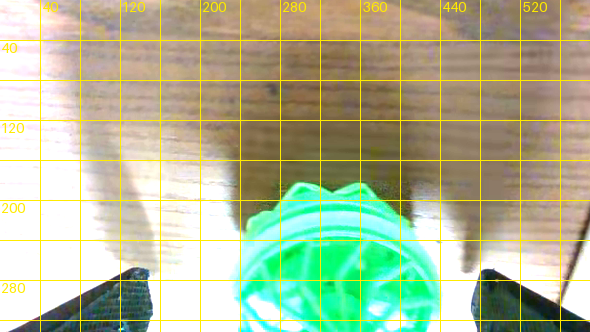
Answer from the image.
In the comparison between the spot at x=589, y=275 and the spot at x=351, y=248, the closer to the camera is the spot at x=351, y=248.
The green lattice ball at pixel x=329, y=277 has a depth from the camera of 7.1 cm.
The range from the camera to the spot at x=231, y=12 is 7.9 cm.
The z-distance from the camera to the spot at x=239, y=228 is 9.8 cm.
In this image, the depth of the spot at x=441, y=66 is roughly 8.1 cm.
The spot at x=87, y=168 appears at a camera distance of 9.3 cm.
